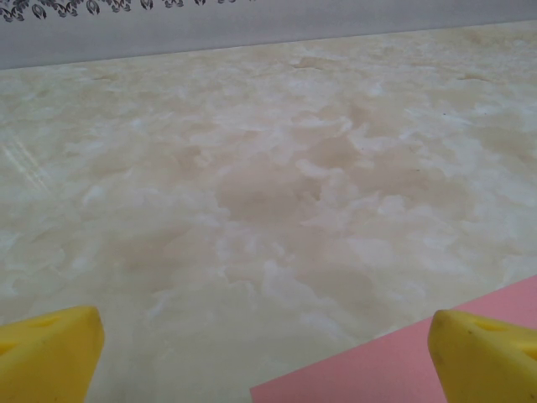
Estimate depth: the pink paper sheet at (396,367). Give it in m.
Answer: 0.150 meters
